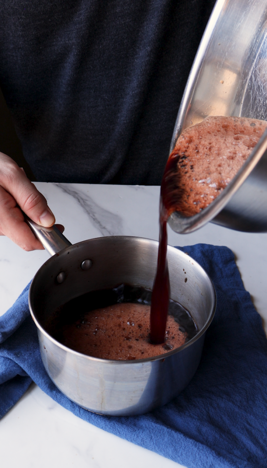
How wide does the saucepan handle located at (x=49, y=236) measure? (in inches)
I'd estimate 0.8in.
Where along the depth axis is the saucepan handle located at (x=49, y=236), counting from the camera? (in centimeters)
I'd estimate 56.9cm.
